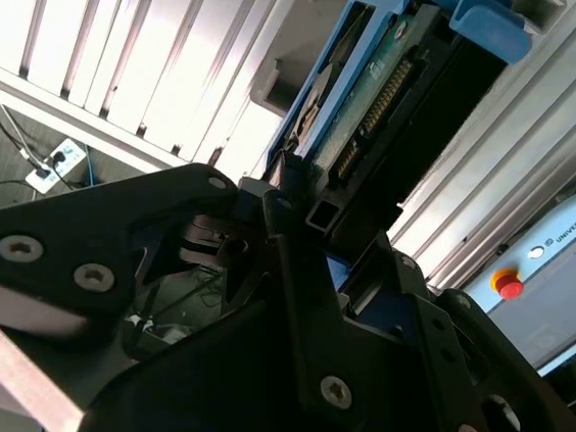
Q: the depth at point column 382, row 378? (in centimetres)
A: Around 7.9cm.
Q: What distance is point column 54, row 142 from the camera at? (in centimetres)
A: I'd estimate 132.0cm.
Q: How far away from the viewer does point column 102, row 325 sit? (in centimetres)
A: It's 6.5cm away.
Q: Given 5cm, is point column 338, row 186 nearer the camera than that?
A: No.
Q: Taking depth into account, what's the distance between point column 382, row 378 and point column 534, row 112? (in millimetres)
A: My estimate is 443mm.
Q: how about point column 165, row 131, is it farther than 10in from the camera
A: Yes.
